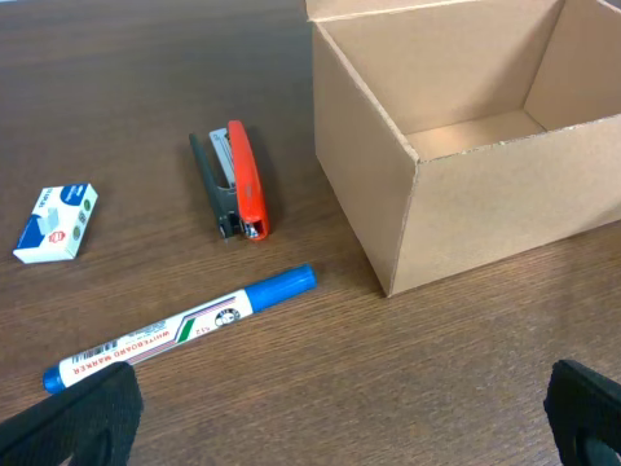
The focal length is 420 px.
Input: Is the box at (516,114) located on the left relative to the gripper in this image? Return a boolean.
Output: False
Input: L/R offset to the blue-capped marker at (171,332) from the tips, in cm? No need to be exact. Spell it out.
Output: Left: nine centimetres.
Input: Give the along-axis distance from the fingertip plane to the blue-capped marker at (171,332). In cm, please. No need to be exact. Spell it out.
Output: Ten centimetres.
Input: How much distance separates the camera from the box at (516,114), in cm? No need to be exact. Spell it out.
Output: Thirty-six centimetres.
